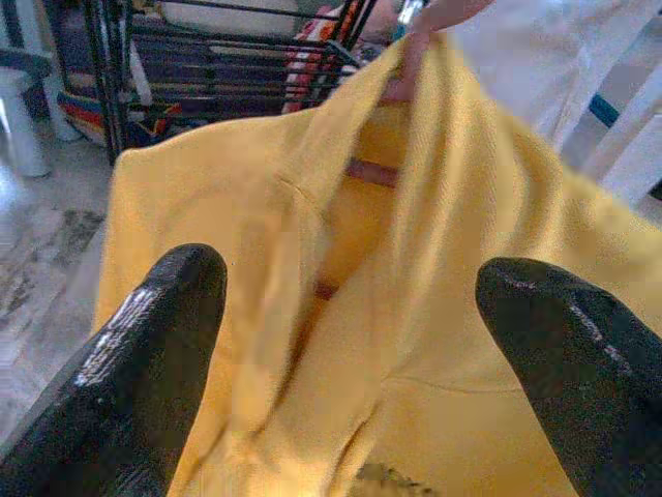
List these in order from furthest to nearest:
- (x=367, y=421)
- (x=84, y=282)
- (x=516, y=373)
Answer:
1. (x=84, y=282)
2. (x=367, y=421)
3. (x=516, y=373)

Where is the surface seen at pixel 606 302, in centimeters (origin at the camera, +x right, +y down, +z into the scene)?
(4.8, 0.9, 7.2)

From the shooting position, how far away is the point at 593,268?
0.134 metres

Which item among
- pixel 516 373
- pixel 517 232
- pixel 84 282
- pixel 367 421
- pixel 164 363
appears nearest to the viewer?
pixel 164 363

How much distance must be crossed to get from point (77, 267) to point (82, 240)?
8.2 centimetres

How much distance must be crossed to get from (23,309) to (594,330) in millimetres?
982

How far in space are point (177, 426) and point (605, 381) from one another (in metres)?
0.072

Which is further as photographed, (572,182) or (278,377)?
(278,377)

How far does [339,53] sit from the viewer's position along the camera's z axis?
3.008ft

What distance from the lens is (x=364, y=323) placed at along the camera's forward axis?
0.502 ft

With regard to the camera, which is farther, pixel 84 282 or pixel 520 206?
pixel 84 282

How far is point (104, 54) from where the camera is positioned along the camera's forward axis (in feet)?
2.084

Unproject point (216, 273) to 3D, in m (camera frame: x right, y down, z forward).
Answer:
(-0.026, 0.006, 0.096)

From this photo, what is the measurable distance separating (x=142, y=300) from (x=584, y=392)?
7.6 cm

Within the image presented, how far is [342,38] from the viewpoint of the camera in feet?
3.134

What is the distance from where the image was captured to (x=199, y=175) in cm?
18.3

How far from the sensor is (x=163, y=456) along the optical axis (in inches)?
2.71

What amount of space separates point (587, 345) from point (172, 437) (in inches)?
2.81

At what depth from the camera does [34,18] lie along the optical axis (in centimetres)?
100.6

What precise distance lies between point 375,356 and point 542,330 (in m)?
0.080

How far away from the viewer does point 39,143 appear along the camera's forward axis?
1.025m

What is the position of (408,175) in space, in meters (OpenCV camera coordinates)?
(0.025, -0.024, 0.136)

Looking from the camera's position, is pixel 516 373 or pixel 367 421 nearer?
pixel 516 373
